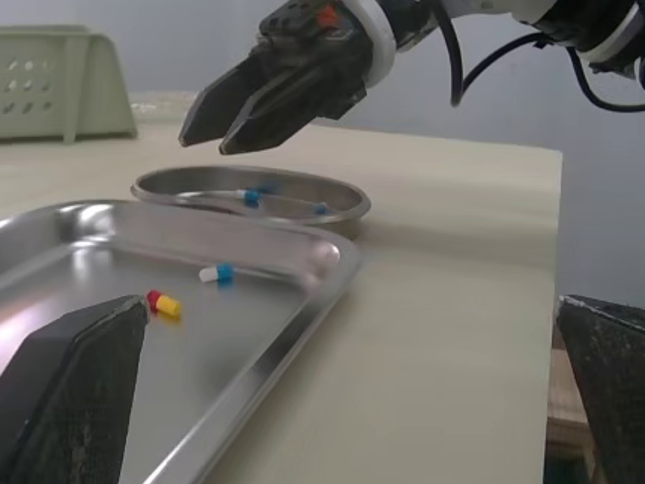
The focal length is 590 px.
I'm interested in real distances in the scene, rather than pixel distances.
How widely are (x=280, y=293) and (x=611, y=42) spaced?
10.10 inches

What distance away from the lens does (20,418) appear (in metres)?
0.060

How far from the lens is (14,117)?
640mm

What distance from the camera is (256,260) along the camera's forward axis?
34.1cm

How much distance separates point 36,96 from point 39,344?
0.653 meters

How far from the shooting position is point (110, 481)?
8.1cm

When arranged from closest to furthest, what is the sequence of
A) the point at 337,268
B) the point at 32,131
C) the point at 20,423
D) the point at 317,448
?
1. the point at 20,423
2. the point at 317,448
3. the point at 337,268
4. the point at 32,131

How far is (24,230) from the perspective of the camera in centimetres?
35.5

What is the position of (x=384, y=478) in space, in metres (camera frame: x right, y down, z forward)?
(0.021, 0.078, 0.193)

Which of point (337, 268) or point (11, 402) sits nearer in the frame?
point (11, 402)

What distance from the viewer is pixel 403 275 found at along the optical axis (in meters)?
0.344

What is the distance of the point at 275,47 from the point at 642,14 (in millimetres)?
217

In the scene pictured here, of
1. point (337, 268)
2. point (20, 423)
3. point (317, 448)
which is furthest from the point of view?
point (337, 268)

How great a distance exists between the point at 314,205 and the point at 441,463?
0.264 metres

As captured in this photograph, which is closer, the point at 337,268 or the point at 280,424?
the point at 280,424

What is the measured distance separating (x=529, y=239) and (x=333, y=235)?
0.527 feet

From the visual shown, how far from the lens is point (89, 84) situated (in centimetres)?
66.0

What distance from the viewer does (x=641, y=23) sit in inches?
14.15

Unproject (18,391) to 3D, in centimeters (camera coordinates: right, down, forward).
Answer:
(-3.4, 1.7, 6.5)

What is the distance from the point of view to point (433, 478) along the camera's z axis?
195mm

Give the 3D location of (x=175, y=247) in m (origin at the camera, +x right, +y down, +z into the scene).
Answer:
(-0.089, 0.003, 0.357)

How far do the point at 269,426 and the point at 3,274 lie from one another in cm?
20.4

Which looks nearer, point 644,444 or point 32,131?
point 644,444
